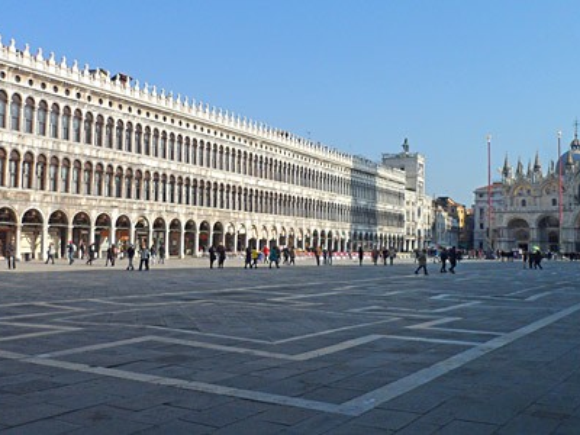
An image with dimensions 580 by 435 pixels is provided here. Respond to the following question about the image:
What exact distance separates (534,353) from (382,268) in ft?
112

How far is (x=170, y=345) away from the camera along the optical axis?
9.25m

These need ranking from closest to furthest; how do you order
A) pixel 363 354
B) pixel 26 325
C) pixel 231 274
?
pixel 363 354, pixel 26 325, pixel 231 274

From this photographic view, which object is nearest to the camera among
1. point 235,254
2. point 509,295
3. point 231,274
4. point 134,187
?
point 509,295

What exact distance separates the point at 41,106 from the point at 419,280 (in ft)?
97.0

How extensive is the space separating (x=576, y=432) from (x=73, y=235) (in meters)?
48.0

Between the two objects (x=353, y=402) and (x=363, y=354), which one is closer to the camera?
(x=353, y=402)

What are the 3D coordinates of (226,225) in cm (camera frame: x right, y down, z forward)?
(-608, 76, 6558)

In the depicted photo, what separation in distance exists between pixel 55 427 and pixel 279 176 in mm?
69240

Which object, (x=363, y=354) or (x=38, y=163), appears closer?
(x=363, y=354)

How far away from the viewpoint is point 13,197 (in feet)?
142

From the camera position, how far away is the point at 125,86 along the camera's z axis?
52.8 m

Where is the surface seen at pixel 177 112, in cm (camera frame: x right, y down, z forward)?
(-966, -903, 5837)

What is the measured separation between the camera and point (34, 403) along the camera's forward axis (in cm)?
577

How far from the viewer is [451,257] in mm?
37888

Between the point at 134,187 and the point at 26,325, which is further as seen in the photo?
the point at 134,187

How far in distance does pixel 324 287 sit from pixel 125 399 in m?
17.4

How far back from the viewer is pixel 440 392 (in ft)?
22.1

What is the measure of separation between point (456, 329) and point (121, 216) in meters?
44.2

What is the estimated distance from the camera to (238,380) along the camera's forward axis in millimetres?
7040

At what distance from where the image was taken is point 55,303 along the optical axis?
1509cm

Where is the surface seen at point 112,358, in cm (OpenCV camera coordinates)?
(-213, 169, 809)

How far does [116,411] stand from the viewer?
18.5ft
